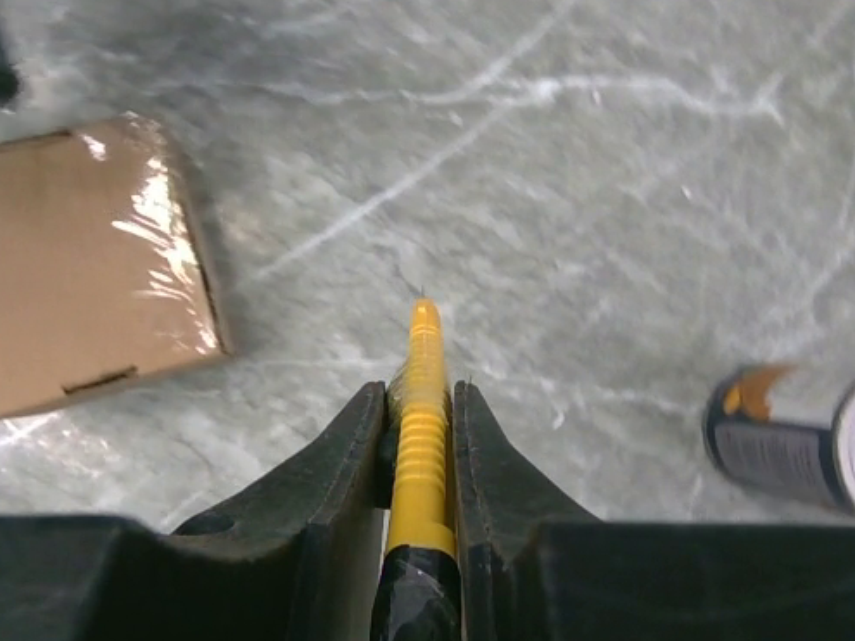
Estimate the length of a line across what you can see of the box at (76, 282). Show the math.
Actual span ≈ 11.1 cm
Opposite edges: (38, 136), (105, 390)
Span in the image = √((105 - 38)² + (390 - 136)²) = 263 px
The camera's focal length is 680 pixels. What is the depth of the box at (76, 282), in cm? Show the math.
Depth = focal length · actual span / span in the image = 680 · 11.1 / 263 = 28.7 cm
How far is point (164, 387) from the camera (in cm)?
34.3
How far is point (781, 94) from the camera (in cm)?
41.1
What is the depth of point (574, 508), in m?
0.082
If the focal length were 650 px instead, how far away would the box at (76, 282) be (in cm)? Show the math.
Depth = focal length · actual span / span in the image = 650 · 11.1 / 263 = 27.4 cm
